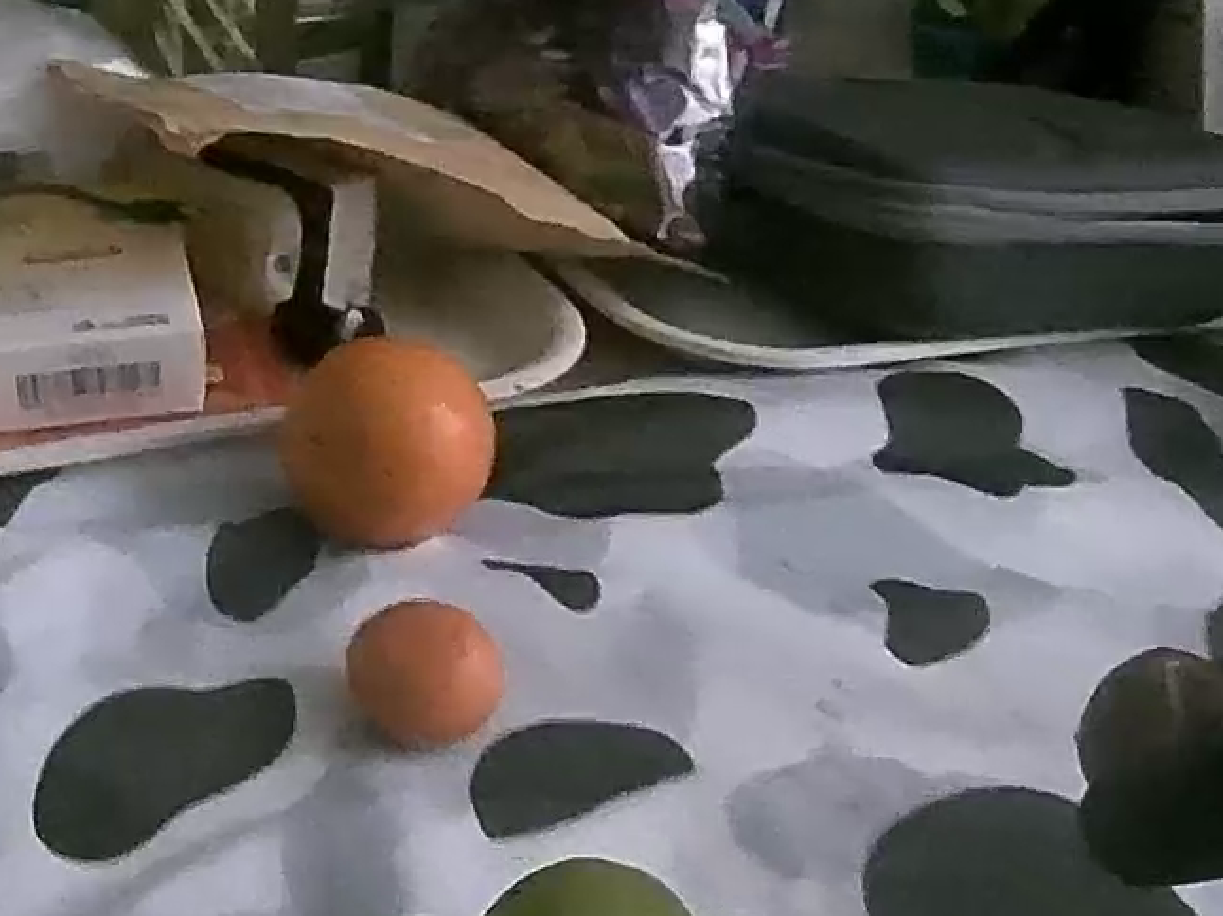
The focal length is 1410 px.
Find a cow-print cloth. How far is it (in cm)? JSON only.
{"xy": [788, 587], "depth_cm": 34.4}
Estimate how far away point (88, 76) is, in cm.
40.1
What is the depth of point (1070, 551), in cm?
37.5
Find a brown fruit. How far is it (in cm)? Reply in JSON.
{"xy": [1157, 710], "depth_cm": 18.1}
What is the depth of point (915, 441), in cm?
41.0
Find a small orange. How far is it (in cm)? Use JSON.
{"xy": [423, 672], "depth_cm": 28.1}
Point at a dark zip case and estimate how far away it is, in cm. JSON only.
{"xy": [996, 228], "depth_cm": 43.1}
